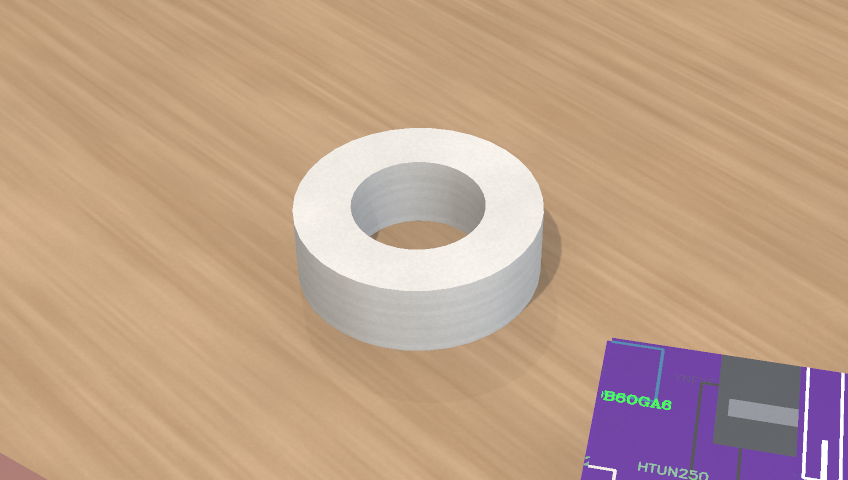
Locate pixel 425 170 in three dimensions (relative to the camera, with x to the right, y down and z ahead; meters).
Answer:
(0.000, -0.017, 0.363)

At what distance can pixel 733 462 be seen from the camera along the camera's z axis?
0.921ft

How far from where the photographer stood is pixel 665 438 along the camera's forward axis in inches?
11.24

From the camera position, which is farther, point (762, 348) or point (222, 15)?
point (222, 15)

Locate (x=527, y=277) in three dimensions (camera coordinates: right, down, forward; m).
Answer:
(0.024, 0.009, 0.344)

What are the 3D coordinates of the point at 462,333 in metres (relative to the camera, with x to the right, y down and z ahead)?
(0.009, 0.021, 0.338)

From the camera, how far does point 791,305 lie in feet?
1.146

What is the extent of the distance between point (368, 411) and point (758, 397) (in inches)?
3.37

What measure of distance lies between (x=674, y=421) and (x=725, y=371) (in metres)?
0.018

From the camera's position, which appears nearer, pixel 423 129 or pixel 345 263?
pixel 345 263

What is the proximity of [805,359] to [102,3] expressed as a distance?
0.239 meters

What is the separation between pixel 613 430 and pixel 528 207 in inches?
3.01

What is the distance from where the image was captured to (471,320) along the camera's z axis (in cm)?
33.7

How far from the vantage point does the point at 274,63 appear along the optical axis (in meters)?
0.426

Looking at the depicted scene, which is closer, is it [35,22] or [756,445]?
[756,445]

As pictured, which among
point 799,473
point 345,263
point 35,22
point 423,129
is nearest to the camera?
point 799,473

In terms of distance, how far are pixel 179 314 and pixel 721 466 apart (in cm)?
13.6

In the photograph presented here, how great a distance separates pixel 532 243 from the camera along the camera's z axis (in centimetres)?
33.9

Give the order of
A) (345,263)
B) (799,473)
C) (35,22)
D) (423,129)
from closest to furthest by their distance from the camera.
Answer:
(799,473)
(345,263)
(423,129)
(35,22)

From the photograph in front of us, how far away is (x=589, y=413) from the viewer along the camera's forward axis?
12.79 inches

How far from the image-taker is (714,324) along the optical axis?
34.5 cm

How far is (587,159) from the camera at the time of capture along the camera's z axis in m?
0.391
